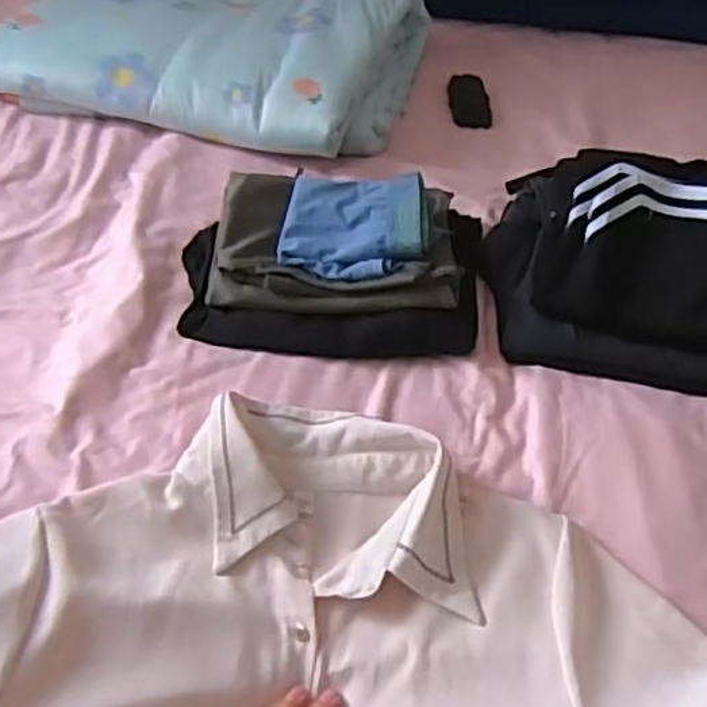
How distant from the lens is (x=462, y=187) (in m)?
0.938

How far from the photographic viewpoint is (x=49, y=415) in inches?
26.48

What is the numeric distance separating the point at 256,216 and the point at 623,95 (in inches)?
24.20

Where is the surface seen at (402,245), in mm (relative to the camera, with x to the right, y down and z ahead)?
(46, -102, 756)

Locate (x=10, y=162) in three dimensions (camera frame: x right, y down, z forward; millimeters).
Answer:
(-400, -222, 932)

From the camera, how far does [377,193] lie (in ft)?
2.656

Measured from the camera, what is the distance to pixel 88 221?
0.853 metres

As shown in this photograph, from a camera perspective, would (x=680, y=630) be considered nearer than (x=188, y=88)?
Yes

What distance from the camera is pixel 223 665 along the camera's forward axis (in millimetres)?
565

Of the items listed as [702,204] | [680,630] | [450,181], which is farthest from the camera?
[450,181]

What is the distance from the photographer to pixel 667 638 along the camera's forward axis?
0.587 metres

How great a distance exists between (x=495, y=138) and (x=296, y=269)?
0.416 metres

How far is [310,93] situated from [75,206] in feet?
0.952

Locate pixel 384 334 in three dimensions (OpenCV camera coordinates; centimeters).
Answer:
(2.9, -1.8, 75.4)

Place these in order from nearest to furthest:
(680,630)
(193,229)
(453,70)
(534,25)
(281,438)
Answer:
1. (680,630)
2. (281,438)
3. (193,229)
4. (453,70)
5. (534,25)

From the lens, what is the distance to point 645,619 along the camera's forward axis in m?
0.595

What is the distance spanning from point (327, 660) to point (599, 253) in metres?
0.429

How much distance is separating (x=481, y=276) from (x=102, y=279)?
37.9 centimetres

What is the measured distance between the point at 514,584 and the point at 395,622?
0.091m

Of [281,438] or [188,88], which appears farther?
[188,88]

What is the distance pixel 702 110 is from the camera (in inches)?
42.62

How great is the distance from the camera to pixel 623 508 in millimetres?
655

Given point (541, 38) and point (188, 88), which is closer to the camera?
point (188, 88)
